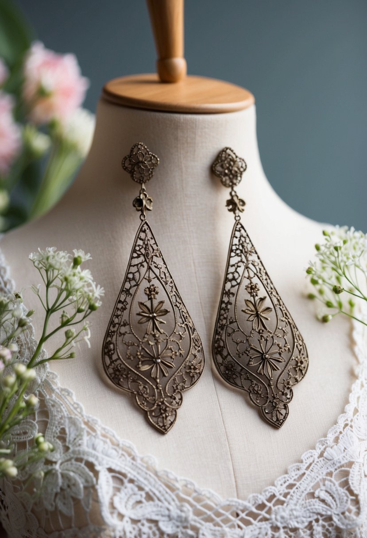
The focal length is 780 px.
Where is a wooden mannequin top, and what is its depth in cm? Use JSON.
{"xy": [178, 94], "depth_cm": 33.2}
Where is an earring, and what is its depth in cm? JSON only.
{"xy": [152, 320], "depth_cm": 31.0}
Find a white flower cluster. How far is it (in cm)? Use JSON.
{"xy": [68, 277], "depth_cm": 28.4}
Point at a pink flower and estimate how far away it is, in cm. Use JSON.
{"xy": [52, 84], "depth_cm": 45.3}
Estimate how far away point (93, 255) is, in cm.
32.8
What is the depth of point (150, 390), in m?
0.303
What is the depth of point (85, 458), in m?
0.283
